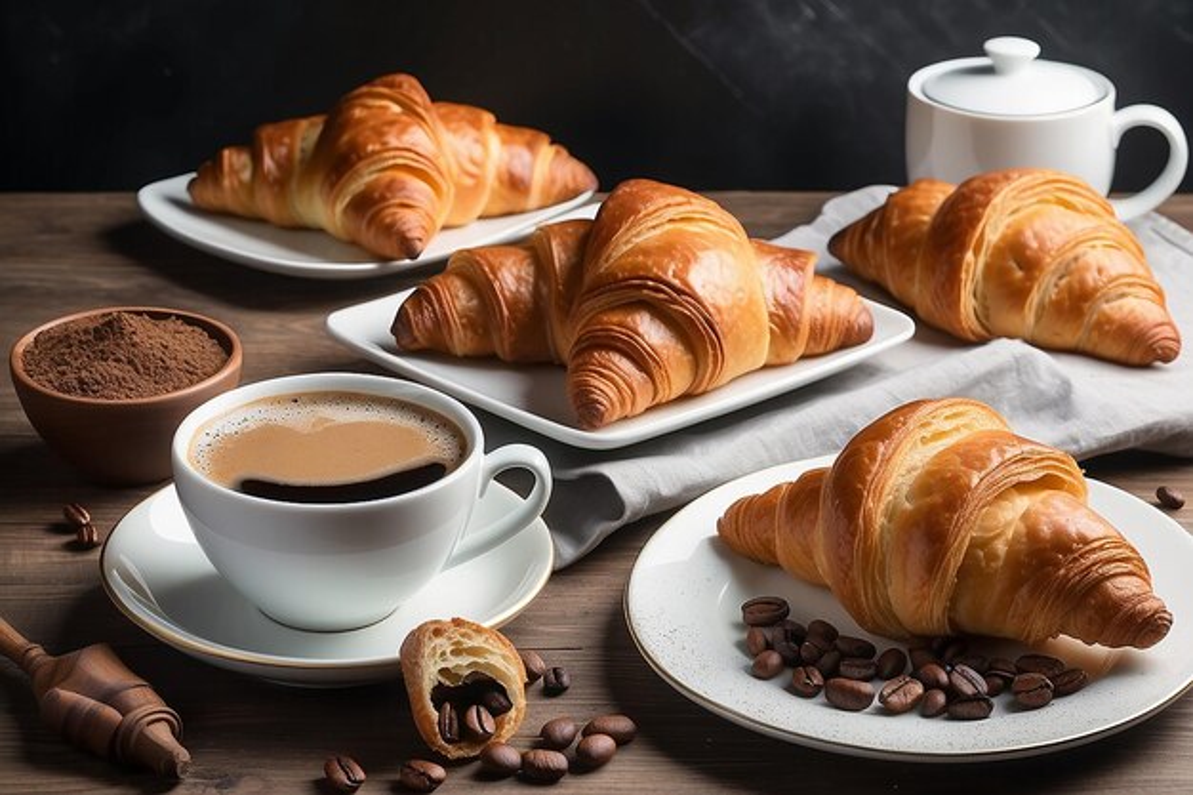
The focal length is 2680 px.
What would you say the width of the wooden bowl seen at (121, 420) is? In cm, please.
7.4 centimeters.
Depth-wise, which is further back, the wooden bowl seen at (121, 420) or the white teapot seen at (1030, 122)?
The white teapot.
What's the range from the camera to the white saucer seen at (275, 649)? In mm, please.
847 millimeters.
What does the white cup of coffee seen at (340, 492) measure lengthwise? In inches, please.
4.6 inches.
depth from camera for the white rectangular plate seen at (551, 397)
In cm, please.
103.2 centimeters.
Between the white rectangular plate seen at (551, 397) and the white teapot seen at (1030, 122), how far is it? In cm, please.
27.4 centimeters.
